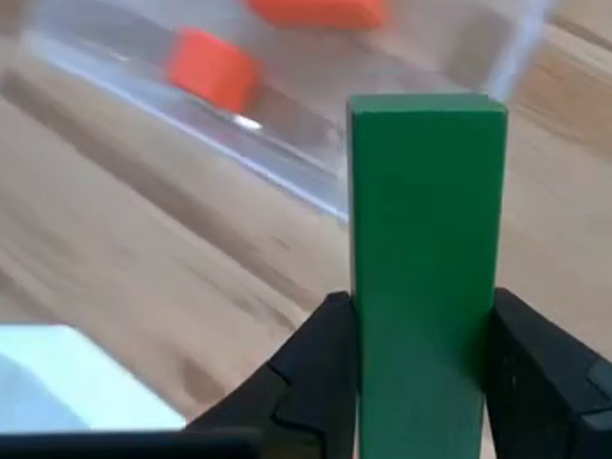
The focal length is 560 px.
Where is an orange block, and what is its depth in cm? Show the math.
Position in the image: (210, 69)
Edge pixels: (172, 52), (255, 89)
Apparent size = √((255 − 172)² + (89 − 52)²) = 91 px
Physical size ≈ 4.4 cm
Distance = focal length × physical size / apparent size = 560 × 4.4 / 91 = 27.1 cm
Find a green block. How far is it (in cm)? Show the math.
Position in the image: (428, 140)
Edge pixels: (354, 289), (492, 289)
Apparent size = 492 − 354 = 138 px
Physical size ≈ 2.3 cm
Distance = focal length × physical size / apparent size = 560 × 2.3 / 138 = 9.3 cm
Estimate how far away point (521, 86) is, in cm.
25.9
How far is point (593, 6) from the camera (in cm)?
25.3
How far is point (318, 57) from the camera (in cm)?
28.8
